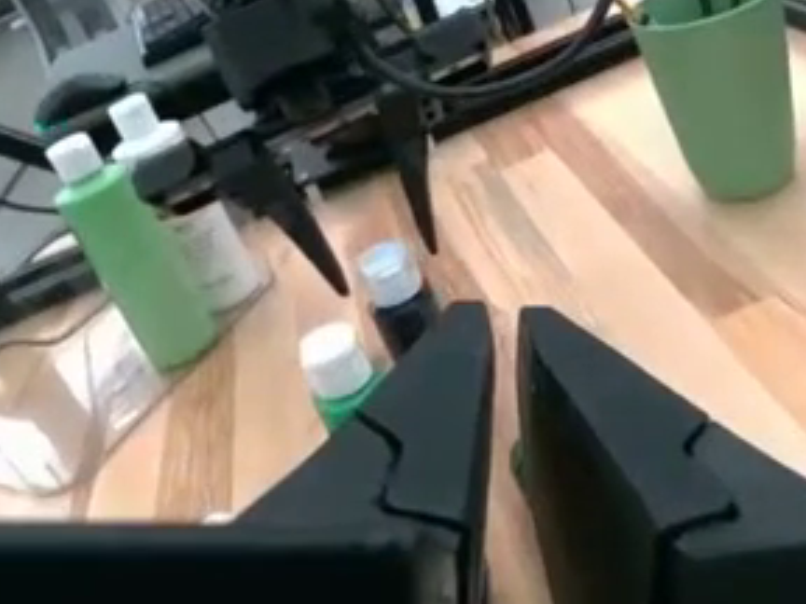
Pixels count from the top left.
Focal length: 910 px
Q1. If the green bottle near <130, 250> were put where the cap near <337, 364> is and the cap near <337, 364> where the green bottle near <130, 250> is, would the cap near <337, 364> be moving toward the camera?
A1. no

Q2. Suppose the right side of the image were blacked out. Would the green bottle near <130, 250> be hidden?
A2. no

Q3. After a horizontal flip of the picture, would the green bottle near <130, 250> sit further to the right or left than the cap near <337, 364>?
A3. right

